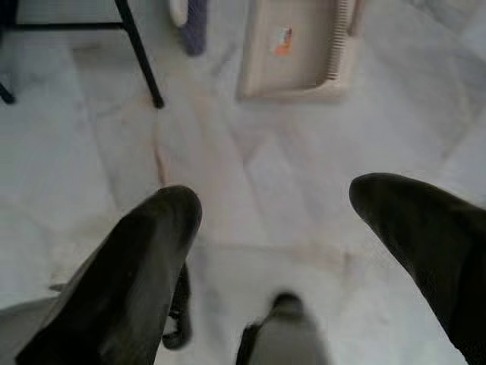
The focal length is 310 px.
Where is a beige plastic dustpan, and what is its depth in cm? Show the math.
Position in the image: (301, 41)
Edge pixels: (246, 45), (355, 51)
Size in pixels = √((355 − 246)² + (51 − 45)²) = 109 px
Real size ≈ 24.4 cm
Distance = focal length × real size ÷ size in pixels = 310 × 24.4 ÷ 109 = 69.4 cm
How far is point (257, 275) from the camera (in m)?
0.65
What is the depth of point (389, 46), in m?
0.67
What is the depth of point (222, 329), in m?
0.65
